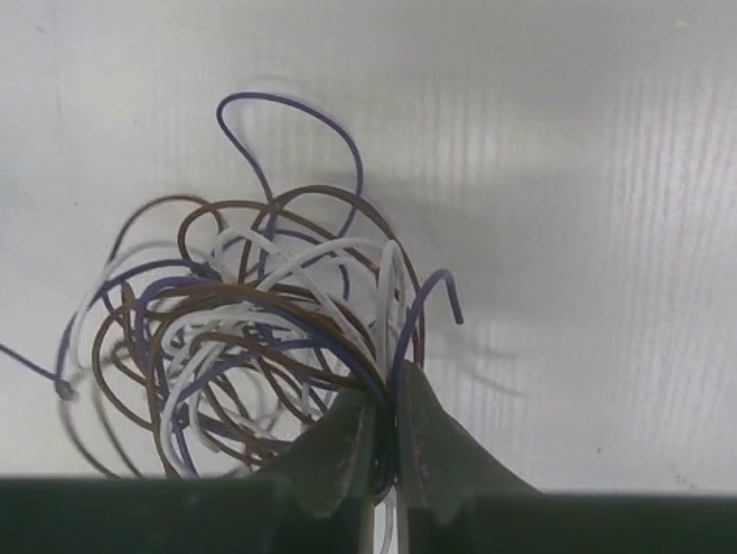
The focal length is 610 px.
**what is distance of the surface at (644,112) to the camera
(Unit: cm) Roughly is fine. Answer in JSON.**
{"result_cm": 19}

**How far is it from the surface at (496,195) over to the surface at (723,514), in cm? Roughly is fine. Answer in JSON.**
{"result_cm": 18}

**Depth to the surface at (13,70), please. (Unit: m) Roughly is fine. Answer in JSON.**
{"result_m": 0.25}

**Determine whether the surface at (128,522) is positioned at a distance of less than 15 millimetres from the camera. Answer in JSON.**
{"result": false}

